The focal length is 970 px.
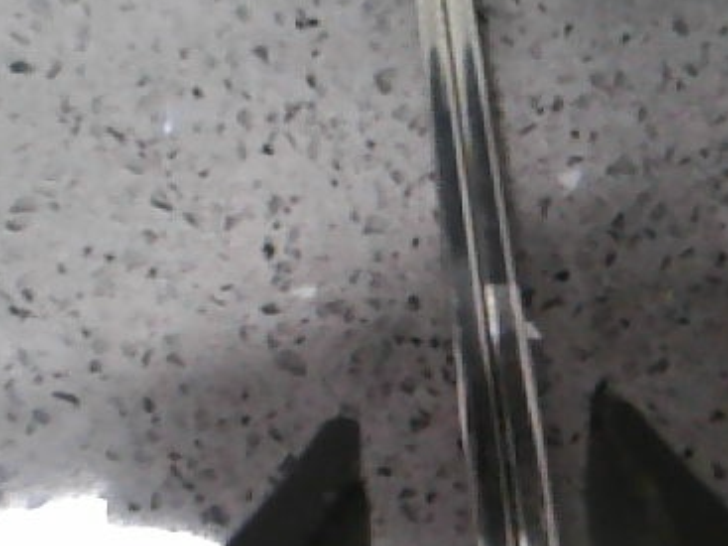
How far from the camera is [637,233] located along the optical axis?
0.451 feet

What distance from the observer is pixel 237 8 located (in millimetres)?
141

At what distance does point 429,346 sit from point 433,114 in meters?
0.033

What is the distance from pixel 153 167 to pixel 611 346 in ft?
0.231

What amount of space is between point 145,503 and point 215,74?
0.202 ft

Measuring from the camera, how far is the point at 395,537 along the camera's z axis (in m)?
0.142

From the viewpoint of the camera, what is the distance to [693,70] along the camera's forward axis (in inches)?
5.35

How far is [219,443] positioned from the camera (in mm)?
144

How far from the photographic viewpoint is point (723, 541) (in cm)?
8.1

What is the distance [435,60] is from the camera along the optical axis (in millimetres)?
138

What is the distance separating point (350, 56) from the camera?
140mm

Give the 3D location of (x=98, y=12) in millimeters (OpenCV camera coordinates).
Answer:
(-38, -37, 142)

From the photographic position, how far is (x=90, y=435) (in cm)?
14.5

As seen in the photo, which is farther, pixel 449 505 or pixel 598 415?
pixel 449 505

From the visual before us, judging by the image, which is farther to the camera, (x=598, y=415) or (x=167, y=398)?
(x=167, y=398)

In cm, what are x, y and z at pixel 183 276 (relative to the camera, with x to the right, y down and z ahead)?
(-2.6, 0.0, 14.3)

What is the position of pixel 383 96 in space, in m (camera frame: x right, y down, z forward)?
(0.003, -0.025, 0.140)

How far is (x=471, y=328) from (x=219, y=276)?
37 millimetres

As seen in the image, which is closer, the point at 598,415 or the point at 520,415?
the point at 598,415

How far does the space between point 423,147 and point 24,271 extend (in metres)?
0.059

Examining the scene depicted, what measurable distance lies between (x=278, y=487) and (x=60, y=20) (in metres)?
0.080
